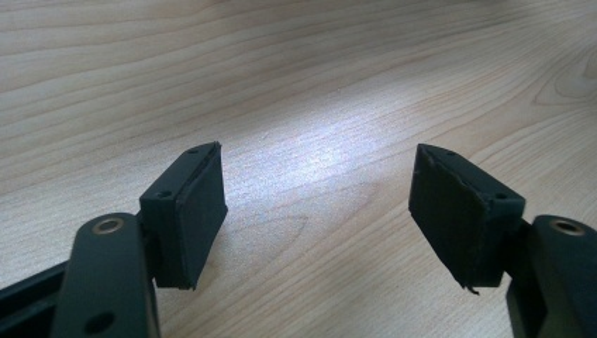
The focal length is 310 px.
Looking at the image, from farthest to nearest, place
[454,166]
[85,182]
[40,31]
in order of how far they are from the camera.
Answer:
[40,31]
[85,182]
[454,166]

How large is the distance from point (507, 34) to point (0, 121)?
0.996 ft

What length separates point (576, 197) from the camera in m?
0.172

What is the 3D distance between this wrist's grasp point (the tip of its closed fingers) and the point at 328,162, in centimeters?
3.6

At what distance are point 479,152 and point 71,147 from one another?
195 mm

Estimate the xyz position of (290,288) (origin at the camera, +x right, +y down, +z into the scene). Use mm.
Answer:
(-3, 45, 115)

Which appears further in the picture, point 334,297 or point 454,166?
point 334,297

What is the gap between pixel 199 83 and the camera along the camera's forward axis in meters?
0.143

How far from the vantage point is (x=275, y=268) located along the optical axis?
4.59 inches

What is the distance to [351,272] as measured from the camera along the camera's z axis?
123 millimetres

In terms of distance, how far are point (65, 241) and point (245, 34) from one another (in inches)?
4.91

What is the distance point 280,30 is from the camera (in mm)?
171

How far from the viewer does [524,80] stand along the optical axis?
20.8cm

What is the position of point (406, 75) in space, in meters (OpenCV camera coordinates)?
(0.064, -0.056, 0.180)

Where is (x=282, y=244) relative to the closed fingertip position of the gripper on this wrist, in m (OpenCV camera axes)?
(-0.011, 0.034, 0.013)

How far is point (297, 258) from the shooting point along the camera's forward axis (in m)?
0.120

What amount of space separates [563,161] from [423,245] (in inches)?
4.75

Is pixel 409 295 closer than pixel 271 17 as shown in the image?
Yes

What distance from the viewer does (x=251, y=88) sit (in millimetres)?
149

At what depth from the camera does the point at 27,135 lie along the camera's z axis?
11.5 centimetres

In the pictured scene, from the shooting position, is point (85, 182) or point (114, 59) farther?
point (114, 59)

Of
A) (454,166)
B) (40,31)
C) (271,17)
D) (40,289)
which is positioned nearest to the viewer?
(40,289)

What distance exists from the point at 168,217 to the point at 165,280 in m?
0.017

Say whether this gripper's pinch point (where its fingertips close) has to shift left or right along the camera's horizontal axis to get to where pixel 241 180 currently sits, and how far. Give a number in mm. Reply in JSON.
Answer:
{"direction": "left", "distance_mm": 29}

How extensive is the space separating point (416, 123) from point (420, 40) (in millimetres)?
69

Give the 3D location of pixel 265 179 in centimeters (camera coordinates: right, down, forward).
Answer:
(-1.4, 0.4, 13.1)

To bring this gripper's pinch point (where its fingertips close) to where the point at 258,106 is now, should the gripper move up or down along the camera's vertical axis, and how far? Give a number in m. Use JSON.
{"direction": "up", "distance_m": 0.025}
